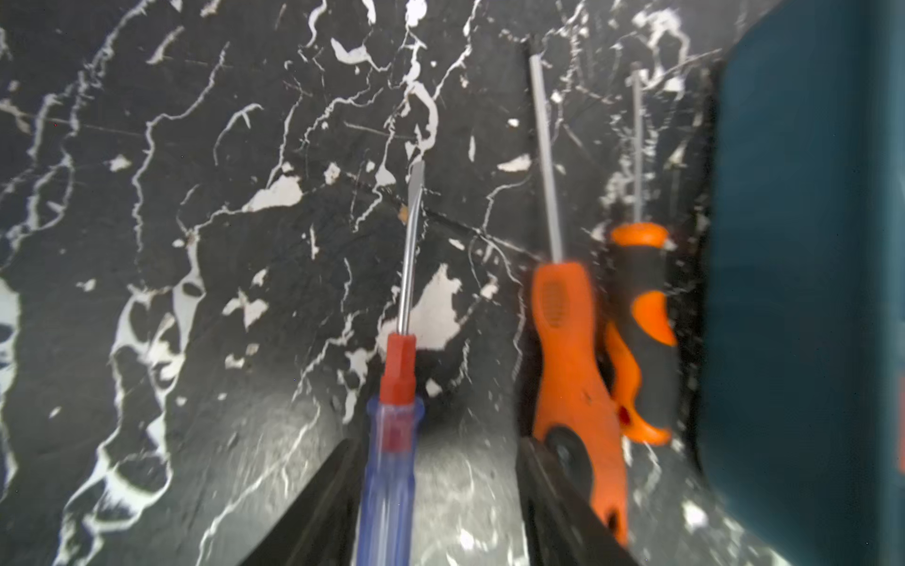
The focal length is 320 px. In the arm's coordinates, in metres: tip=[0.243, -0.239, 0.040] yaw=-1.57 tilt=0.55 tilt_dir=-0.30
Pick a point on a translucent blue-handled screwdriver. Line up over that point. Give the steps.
Translucent blue-handled screwdriver: pixel (397, 372)
Spot straight below the gripper: (429, 416)
Offset right in the picture ~ -0.013 m
Offset up in the picture ~ 0.020 m
Picture right, in the arm's axes = (cos(yaw), sin(yaw)) = (cos(-1.57), sin(-1.57)) = (0.001, -1.000)
Picture up, in the arm's axes = (-sin(yaw), cos(yaw)) = (1.000, 0.001)
Move = offset right * picture right + offset up * picture up = -0.013 * (0.001, -1.000) + 0.020 * (1.000, 0.001) = (0.020, 0.013) m
New position = tip + move = (0.243, -0.239) + (0.020, 0.013) = (0.263, -0.226) m
Distance to move = sqrt(0.020**2 + 0.013**2) = 0.024 m
Lined up before moving (within 0.02 m)? 0.024 >= 0.02, so no
